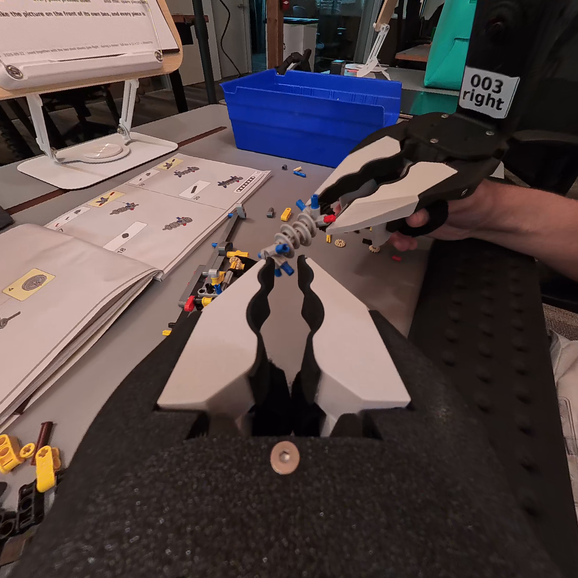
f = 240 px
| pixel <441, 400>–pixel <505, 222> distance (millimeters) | 270 |
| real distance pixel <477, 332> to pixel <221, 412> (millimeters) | 215 |
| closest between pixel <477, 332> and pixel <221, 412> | pixel <221, 412> |
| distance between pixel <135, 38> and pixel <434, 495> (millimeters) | 569 |
